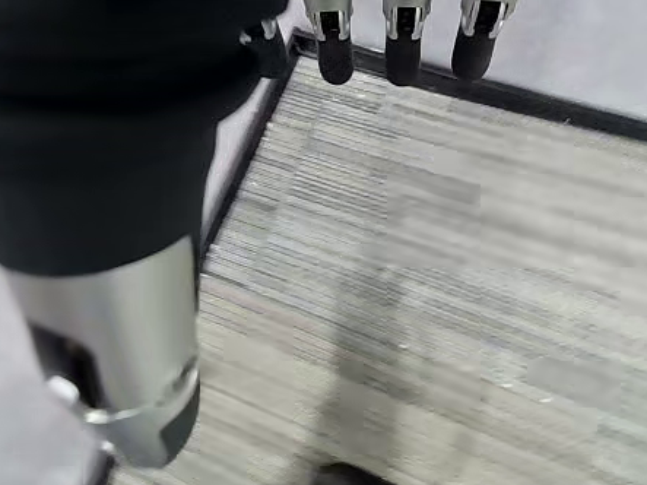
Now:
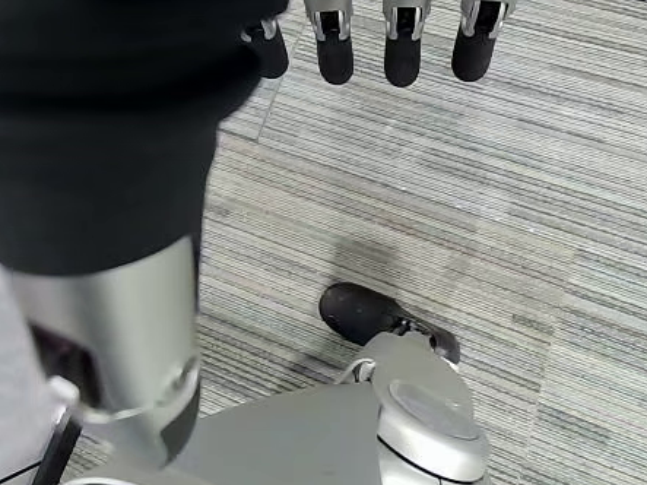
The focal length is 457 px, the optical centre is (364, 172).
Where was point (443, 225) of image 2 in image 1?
[447, 392]
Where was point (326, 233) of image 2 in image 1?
[318, 398]
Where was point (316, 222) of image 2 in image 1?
[307, 386]
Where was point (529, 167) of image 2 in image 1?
[537, 324]
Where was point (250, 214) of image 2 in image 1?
[236, 374]
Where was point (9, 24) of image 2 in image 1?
on the gripper
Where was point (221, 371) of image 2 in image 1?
out of view
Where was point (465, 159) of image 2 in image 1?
[468, 314]
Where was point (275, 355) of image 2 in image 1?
out of view
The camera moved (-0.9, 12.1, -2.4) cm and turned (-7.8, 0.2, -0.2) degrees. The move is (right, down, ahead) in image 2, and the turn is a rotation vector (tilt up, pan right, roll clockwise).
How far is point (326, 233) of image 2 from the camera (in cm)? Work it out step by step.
Match in image 1: (318, 398)
Lens distortion: small
With the camera's turn undone = (318, 398) rotated by (7.8, -0.2, 0.2) degrees = (318, 325)
Disparity in y = 325 - 233 = 92 px
Pixels from centre = 325 - 172 = 153 px
Depth = (focal length × move down - pixels from centre × move ahead) / disparity = (457 × 12.1 - 153 × (-2.4)) / 92 = (5529.7 - (-367.2)) / 92 = 5896.9 / 92 = 64.1 cm
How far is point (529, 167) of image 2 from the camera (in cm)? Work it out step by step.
Match in image 1: (537, 324)
Lens distortion: small
With the camera's turn undone = (537, 324) rotated by (7.8, -0.2, 0.2) degrees = (529, 258)
Disparity in y = 258 - 167 = 91 px
Pixels from centre = 258 - 172 = 86 px
Depth = (focal length × move down - pixels from centre × move ahead) / disparity = (457 × 12.1 - 86 × (-2.4)) / 91 = (5529.7 - (-206.4)) / 91 = 5736.1 / 91 = 63.0 cm
